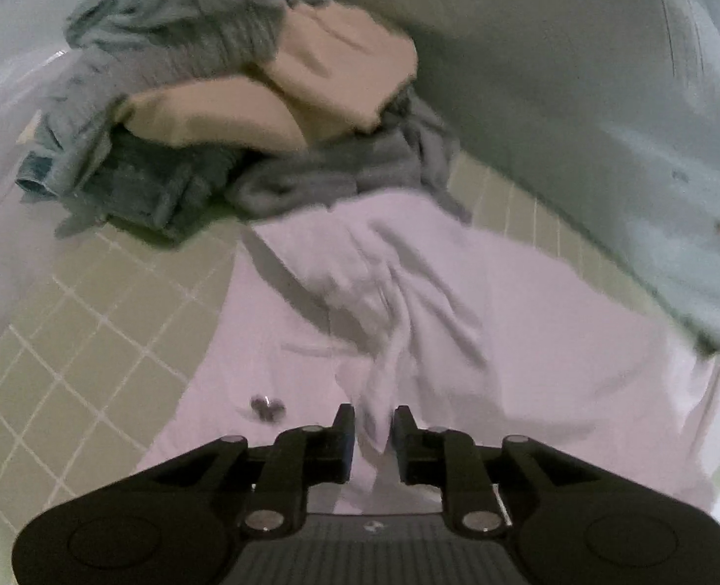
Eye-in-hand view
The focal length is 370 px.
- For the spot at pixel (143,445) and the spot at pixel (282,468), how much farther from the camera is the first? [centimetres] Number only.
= 8.2
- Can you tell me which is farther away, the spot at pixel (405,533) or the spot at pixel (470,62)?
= spot at pixel (470,62)
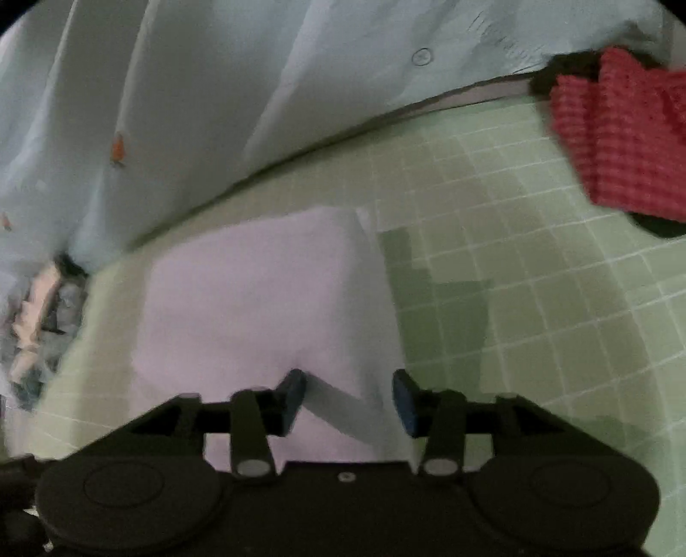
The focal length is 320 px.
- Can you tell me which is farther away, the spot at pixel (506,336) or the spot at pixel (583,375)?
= spot at pixel (506,336)
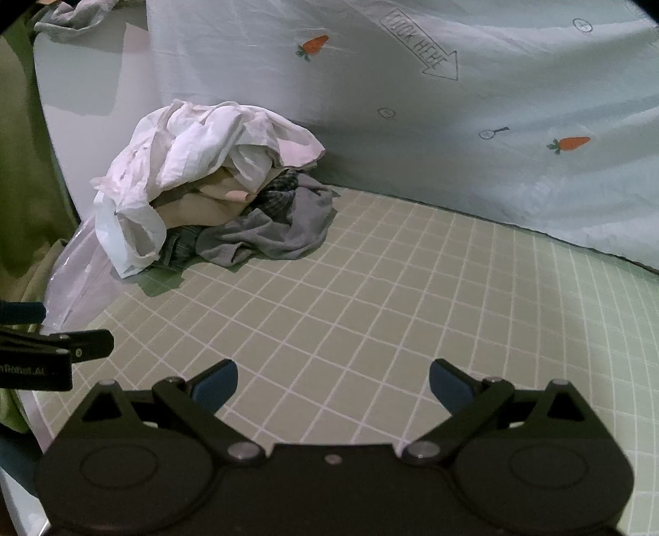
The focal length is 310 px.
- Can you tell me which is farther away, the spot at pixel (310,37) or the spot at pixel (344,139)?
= spot at pixel (344,139)
